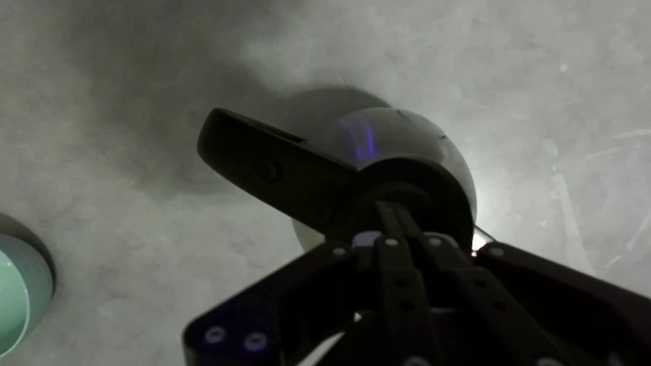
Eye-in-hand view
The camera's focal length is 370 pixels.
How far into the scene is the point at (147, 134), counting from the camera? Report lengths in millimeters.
about 441 mm
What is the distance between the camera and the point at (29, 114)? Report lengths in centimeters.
about 44.8 cm
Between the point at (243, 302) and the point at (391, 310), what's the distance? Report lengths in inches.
about 1.5 in
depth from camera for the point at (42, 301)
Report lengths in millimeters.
about 437 mm
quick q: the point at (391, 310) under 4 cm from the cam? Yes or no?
no
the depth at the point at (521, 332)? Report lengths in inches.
about 3.1 in
